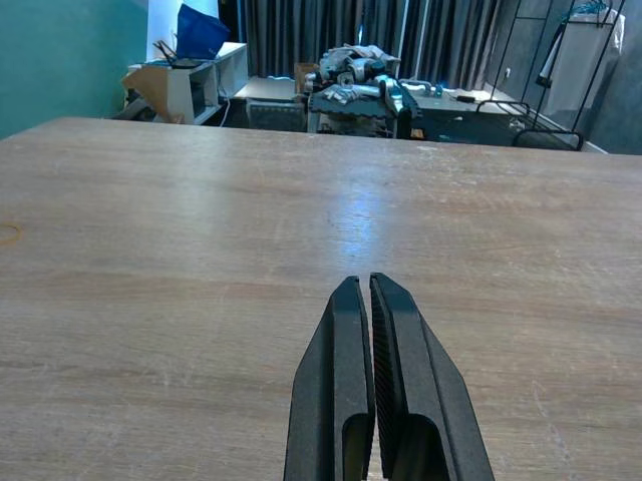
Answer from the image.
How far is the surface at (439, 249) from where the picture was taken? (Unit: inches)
14 in
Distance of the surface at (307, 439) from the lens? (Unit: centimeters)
7 cm
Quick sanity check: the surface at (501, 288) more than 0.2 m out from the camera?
Yes
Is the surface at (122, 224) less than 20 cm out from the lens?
No
